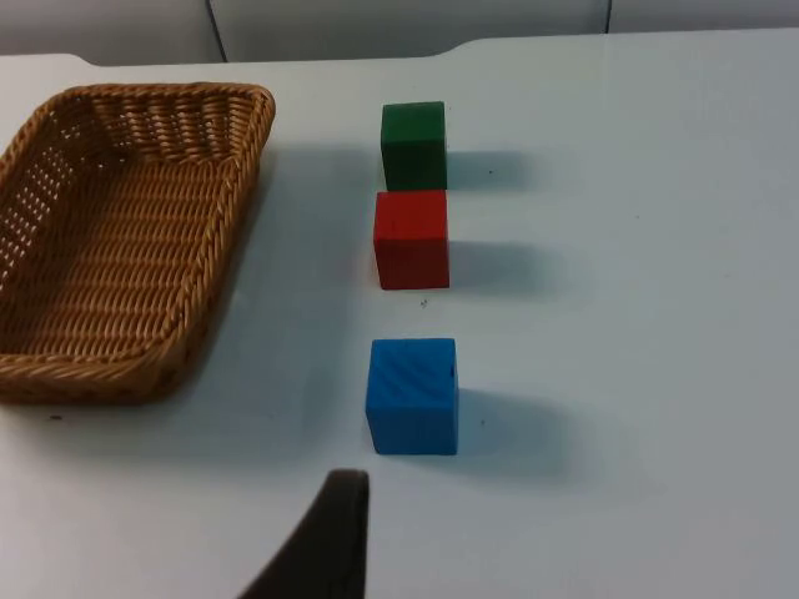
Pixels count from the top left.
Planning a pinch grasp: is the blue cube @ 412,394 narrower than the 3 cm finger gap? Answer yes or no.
no
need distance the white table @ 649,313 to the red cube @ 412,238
~16.6 cm
